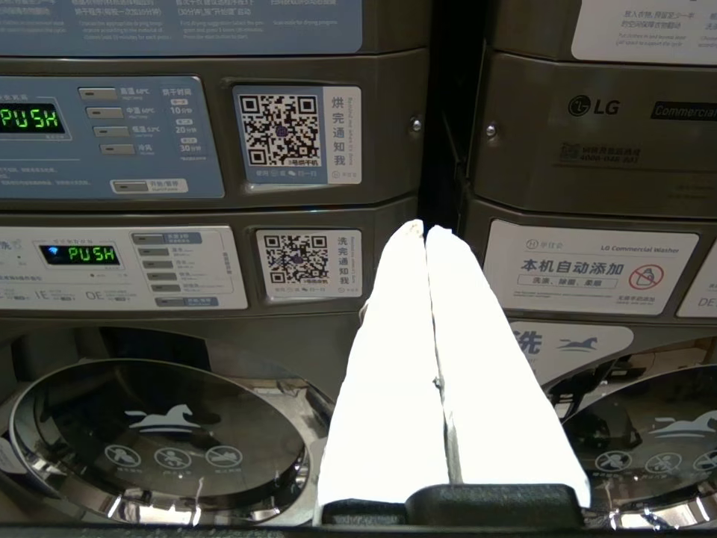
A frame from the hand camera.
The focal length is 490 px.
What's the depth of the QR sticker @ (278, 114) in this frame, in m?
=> 0.388 m.
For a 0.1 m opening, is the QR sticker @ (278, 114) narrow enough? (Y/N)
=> Y.
